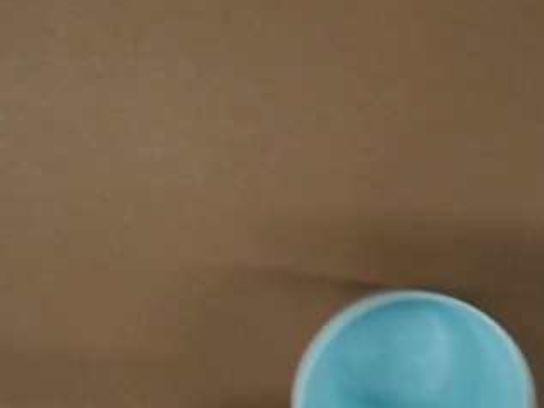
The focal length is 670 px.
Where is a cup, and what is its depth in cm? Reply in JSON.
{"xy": [412, 388], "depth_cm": 29.5}
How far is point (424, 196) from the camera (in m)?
0.282
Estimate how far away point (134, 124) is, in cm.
27.8
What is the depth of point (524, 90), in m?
0.275
